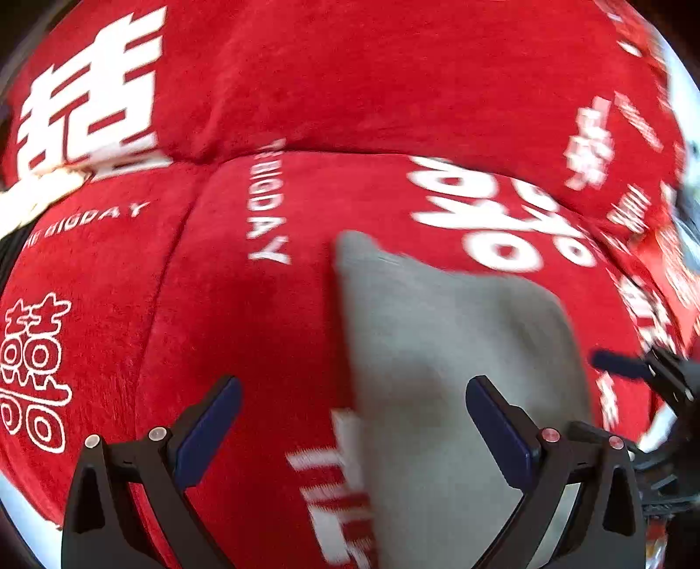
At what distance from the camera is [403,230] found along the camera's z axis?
0.898 feet

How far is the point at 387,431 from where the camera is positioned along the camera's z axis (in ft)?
0.433

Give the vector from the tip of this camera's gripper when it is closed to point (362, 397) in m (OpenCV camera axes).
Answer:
(0.006, 0.021, 0.017)

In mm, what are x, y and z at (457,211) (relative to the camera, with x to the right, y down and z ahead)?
(132, -109, 307)

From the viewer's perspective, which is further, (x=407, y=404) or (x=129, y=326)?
(x=129, y=326)

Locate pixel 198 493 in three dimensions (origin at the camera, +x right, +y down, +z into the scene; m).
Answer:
(-0.110, 0.139, 0.134)

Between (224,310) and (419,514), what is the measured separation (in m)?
0.199

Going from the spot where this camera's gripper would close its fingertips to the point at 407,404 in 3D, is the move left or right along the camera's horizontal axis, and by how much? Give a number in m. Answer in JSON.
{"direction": "right", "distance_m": 0.030}

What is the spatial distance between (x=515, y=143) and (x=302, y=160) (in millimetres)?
322

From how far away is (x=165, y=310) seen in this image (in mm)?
206

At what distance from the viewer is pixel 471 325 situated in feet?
0.572

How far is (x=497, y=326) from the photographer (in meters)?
0.179

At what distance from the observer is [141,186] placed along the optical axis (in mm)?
272

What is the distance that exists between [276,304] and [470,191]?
310 mm

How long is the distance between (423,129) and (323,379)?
0.329m

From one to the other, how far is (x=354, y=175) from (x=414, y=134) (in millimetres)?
106

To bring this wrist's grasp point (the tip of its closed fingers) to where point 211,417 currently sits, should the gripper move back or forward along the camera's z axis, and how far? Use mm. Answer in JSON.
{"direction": "back", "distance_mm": 49}

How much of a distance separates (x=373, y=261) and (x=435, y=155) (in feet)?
0.894

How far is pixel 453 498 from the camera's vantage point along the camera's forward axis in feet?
0.355

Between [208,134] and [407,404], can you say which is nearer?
[407,404]

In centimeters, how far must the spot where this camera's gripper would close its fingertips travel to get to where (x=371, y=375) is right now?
2.2

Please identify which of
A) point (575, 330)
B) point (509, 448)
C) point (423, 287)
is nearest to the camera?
point (509, 448)

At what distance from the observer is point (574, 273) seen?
0.970ft

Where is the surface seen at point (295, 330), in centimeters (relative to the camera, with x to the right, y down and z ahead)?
(-4.2, 2.3, 19.7)

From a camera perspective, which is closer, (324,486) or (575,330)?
(324,486)

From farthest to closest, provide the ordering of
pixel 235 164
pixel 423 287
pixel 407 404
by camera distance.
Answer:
pixel 235 164 → pixel 423 287 → pixel 407 404

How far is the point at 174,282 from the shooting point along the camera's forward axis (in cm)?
22.1
